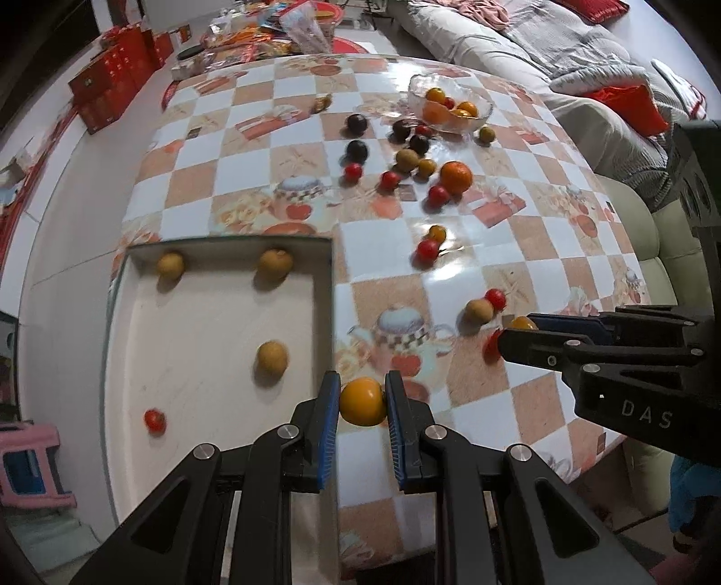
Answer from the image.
Query: Work out whether the yellow tomato at (362, 401) or the surface at (319, 190) is the more distant one.
Result: surface at (319, 190)
Query: What's the straight distance from the surface at (509, 321) over to the surface at (365, 453) in centimetres? Number only.
Result: 18.7
Query: So how far away from us is the surface at (365, 453) in this picture in centimetres? Number only.
Result: 20.5
Query: What's the z-distance of the surface at (509, 321) from the camera in centimetres? Number only.
Result: 25.4
Query: Quick one: depth of the surface at (302, 453) in centimetres? Number only.
Result: 7.3
Query: How far is the yellow tomato at (362, 401) to the surface at (141, 338) in centimetres? Number only.
Result: 23.1
Query: I'd like the distance from the camera to the surface at (207, 157). Answer in centimetres. Number only.
Result: 27.3
